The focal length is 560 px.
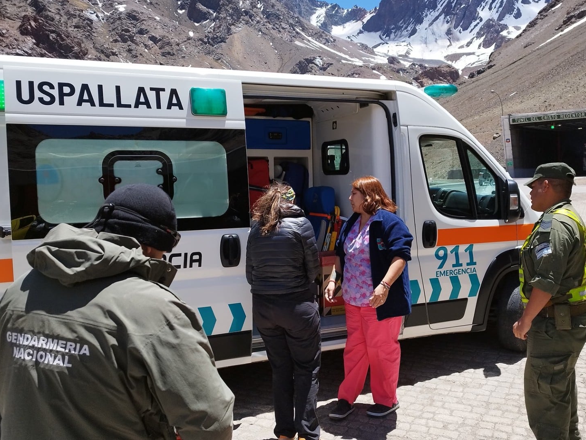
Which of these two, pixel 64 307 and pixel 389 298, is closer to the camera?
pixel 64 307

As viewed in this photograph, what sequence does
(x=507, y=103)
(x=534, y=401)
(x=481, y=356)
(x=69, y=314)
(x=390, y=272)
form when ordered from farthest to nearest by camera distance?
(x=507, y=103), (x=481, y=356), (x=390, y=272), (x=534, y=401), (x=69, y=314)

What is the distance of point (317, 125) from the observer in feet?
19.2

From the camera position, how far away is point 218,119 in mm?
3901

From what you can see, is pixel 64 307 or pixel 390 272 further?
pixel 390 272

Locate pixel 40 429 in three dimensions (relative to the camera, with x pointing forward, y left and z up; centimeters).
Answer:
(146, 64, -53)

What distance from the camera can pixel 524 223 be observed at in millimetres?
5085

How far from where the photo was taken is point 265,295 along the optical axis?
3.55 m

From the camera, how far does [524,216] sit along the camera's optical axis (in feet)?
16.7

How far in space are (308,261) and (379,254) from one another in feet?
2.06

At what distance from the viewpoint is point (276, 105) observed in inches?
218

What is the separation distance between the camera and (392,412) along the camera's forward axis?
4.15 meters

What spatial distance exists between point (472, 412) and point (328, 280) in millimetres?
1520

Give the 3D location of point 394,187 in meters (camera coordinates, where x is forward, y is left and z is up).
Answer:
(4.60, -0.85, 0.27)

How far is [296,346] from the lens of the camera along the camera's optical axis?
11.6 feet

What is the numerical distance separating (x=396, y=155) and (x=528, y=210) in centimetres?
155

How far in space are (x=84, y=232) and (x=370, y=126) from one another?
3.59m

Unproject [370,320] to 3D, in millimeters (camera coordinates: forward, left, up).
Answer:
(3965, -560, -717)

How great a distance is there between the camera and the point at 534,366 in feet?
9.96

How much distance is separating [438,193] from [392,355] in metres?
1.53

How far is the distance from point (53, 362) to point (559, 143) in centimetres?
6262

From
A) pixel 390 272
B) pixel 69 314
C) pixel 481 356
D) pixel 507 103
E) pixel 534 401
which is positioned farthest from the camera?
pixel 507 103

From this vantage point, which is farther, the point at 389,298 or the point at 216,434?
the point at 389,298
